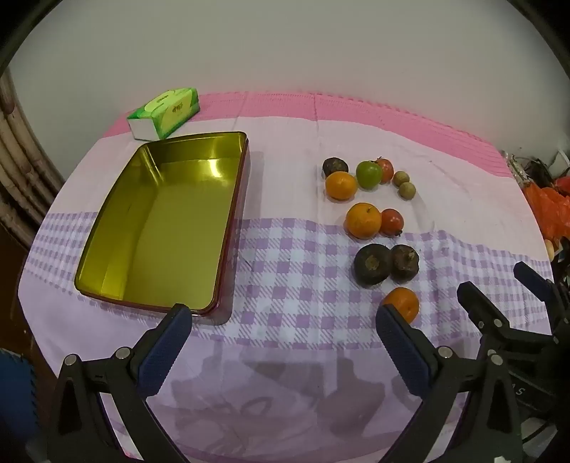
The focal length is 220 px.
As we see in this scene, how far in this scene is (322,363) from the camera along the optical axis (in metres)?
0.17

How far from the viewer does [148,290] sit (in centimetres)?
20.0

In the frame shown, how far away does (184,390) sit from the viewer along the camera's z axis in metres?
0.15

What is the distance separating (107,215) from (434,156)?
53.6 cm

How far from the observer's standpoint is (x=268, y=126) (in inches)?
13.93

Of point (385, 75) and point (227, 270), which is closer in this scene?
point (227, 270)

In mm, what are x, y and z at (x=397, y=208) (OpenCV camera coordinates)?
(152, -46, 265)

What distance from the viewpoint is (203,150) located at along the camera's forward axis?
0.935 feet

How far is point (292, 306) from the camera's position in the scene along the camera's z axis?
0.20m

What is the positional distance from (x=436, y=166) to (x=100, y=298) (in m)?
0.52

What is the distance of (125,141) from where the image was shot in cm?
35.5

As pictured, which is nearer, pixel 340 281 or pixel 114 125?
pixel 340 281

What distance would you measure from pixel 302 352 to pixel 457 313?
0.18m

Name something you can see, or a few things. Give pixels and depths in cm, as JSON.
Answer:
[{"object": "green fruit", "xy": [369, 173], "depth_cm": 25.9}, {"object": "green tissue pack", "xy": [165, 112], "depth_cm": 31.2}, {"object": "empty gold-lined tin", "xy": [160, 228], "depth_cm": 23.9}]

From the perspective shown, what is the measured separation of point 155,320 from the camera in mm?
185

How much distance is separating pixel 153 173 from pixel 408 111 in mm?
587

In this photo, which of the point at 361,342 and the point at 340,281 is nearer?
the point at 361,342

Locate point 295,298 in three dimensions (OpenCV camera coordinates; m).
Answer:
(0.011, 0.052, 0.200)
